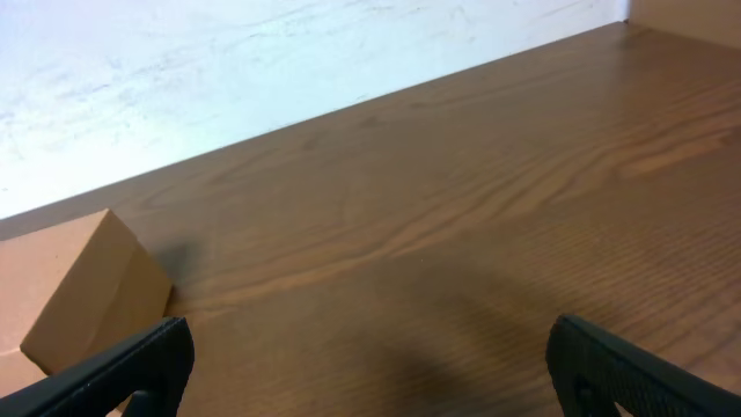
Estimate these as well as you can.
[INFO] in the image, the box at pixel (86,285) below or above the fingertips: above
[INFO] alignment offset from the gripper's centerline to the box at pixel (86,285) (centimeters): left: 20, down: 9
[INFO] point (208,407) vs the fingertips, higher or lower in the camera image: lower
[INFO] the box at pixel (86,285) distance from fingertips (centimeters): 26
